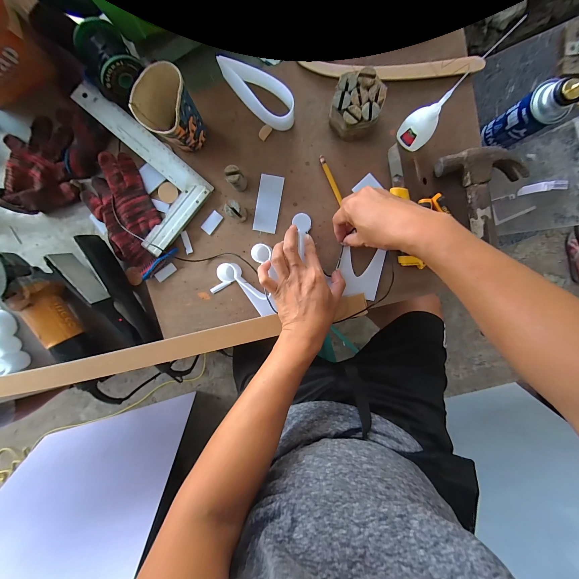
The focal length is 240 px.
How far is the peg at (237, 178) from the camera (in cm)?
38.6
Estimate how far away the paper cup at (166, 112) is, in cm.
35.9
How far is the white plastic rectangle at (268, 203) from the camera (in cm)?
41.3
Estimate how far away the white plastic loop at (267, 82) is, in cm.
37.5
